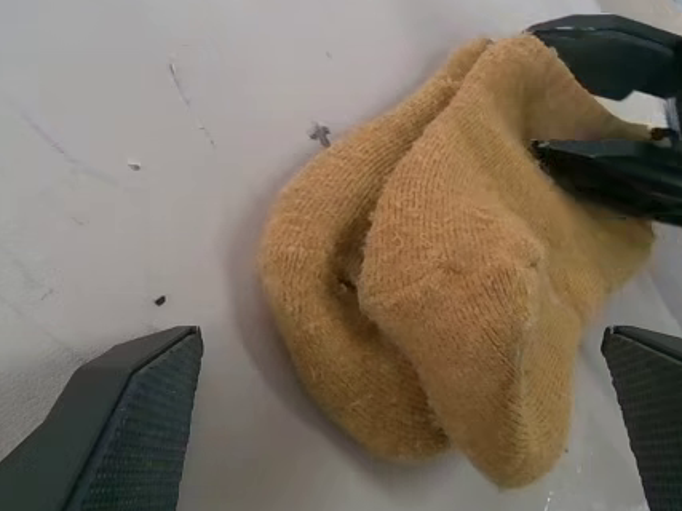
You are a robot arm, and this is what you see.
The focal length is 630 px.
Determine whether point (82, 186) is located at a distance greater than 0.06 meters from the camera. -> Yes
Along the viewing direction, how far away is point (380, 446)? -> Approximately 11.8 centimeters
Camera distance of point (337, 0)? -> Approximately 18.4 centimeters
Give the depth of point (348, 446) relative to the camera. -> Approximately 11.8 centimeters
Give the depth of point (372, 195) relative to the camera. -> Approximately 13.9 centimeters
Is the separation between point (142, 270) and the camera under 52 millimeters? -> No
